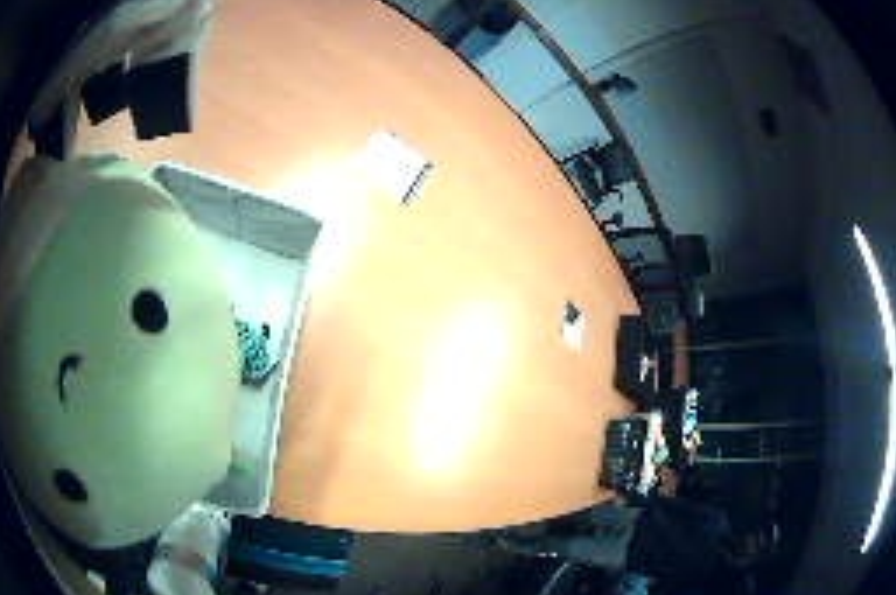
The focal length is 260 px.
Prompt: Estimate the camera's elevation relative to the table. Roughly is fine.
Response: 45 cm

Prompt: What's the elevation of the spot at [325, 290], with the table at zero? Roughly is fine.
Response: 0 cm

